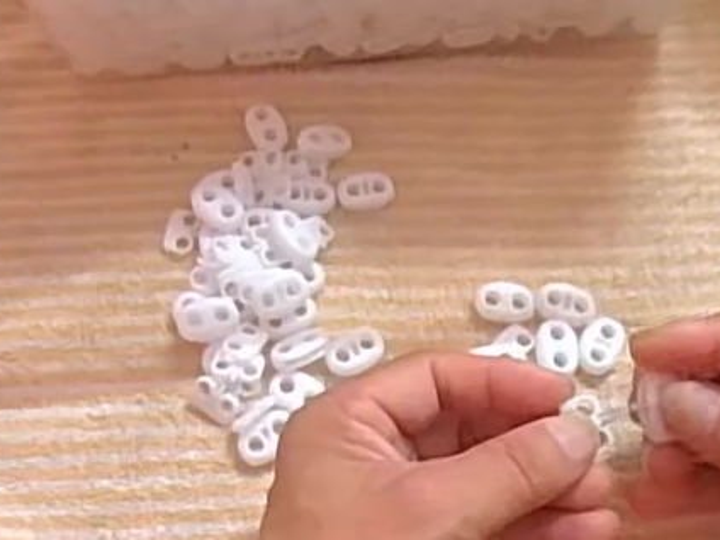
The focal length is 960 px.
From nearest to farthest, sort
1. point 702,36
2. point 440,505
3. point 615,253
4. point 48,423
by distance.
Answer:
point 440,505
point 48,423
point 615,253
point 702,36

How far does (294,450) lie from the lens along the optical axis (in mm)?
281

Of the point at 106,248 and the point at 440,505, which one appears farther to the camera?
the point at 106,248

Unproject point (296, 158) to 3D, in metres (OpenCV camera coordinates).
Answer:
(-0.026, -0.045, 0.383)

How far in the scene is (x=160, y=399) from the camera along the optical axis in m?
0.345

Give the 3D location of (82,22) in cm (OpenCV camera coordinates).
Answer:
(-10.2, -9.1, 34.8)

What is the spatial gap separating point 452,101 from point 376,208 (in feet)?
0.197

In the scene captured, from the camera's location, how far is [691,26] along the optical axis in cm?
42.9

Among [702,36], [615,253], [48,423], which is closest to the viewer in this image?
[48,423]

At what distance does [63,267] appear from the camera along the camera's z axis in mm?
364

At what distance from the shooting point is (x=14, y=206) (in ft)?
1.218

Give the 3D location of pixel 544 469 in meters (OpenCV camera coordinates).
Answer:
(0.051, 0.056, 0.270)

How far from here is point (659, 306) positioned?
375mm

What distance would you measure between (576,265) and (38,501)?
0.718ft

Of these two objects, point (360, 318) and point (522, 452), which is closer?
point (522, 452)

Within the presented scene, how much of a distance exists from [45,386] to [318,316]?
0.104 meters

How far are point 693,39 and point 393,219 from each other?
6.41 inches

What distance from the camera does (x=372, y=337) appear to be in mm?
356

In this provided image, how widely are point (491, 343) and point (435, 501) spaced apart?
11.8 centimetres

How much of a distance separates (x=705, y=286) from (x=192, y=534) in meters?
0.216

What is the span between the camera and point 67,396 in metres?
0.343

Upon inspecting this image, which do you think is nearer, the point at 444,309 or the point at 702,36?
the point at 444,309

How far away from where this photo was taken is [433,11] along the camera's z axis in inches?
14.60
